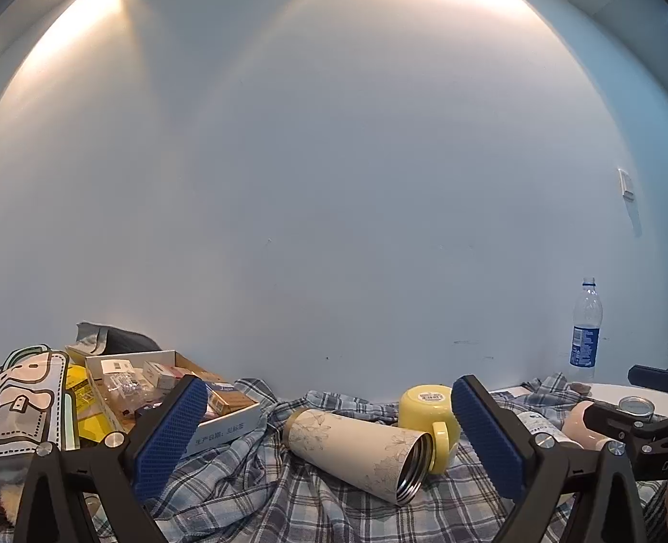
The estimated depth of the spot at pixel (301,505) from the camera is 9.3 in.
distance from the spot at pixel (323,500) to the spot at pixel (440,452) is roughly 5.2 in
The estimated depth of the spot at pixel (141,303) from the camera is 19.1 in.
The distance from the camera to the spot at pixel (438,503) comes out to 8.8 in.
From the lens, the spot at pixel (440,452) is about 10.0 in away.
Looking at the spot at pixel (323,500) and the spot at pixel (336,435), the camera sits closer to the spot at pixel (323,500).
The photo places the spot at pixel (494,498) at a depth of 8.4 in.
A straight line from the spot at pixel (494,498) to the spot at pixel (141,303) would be 25.4 in long.
